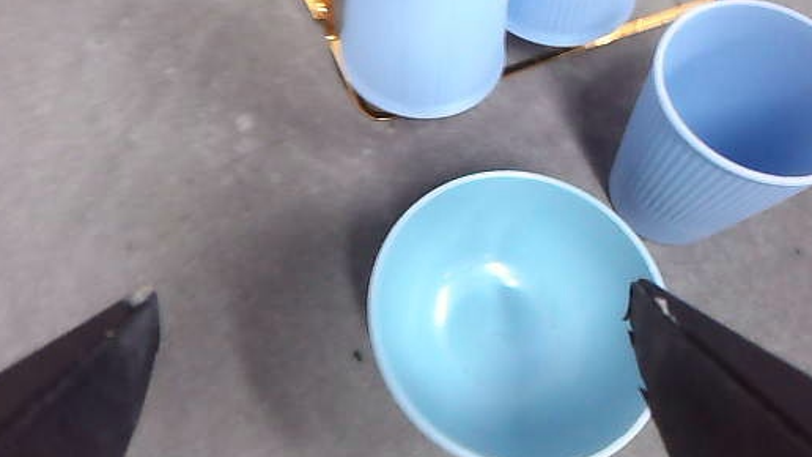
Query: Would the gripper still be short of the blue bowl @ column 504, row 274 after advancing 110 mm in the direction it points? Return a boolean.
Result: true
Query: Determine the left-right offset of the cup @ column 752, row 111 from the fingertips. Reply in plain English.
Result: 163 mm to the right, more or less.
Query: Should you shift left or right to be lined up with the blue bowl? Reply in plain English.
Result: Going by the photo, right.
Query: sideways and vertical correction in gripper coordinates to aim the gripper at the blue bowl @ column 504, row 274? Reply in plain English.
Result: Shift 51 mm to the right and 111 mm down.
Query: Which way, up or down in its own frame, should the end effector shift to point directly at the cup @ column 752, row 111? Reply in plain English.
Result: In the gripper's frame, the vertical direction toward the cup @ column 752, row 111 is down.
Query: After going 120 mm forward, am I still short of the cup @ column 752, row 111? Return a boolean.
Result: true
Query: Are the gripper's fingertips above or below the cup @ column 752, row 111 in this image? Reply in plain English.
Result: In the image, the gripper's fingertips are below the cup @ column 752, row 111.
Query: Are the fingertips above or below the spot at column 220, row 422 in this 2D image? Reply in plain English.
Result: In the 2D image, the fingertips are above the spot at column 220, row 422.
